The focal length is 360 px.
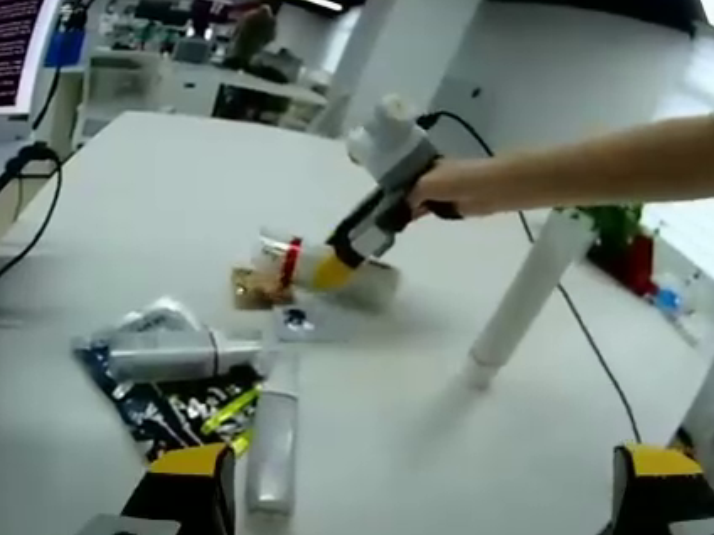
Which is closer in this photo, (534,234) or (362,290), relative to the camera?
(362,290)

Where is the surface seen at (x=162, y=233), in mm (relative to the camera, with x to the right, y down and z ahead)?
(-245, -45, 399)

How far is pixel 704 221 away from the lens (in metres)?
1.480

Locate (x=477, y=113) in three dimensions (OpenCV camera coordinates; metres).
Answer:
(1.155, -1.586, 3.251)

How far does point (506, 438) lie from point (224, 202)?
0.486 m

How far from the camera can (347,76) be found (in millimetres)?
2796

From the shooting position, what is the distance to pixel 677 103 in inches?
61.84

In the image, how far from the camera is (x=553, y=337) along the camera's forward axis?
0.470m

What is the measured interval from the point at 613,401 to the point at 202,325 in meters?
0.503

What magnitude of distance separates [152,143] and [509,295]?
0.748 metres

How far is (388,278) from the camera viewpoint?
0.405 m

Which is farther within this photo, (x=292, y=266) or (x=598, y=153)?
(x=292, y=266)

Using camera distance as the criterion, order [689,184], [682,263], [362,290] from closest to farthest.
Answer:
[689,184] → [362,290] → [682,263]

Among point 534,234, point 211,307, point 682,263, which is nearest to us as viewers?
point 211,307

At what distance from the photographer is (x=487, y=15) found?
3130mm

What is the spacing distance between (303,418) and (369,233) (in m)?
0.176

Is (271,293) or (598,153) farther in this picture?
(271,293)

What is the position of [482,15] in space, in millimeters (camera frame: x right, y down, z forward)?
(1262, -2933, 3188)

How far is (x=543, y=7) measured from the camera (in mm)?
2509

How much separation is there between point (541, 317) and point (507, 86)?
322.6 centimetres

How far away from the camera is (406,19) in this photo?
2402mm

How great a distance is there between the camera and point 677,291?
0.892 meters

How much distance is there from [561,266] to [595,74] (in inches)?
118.26
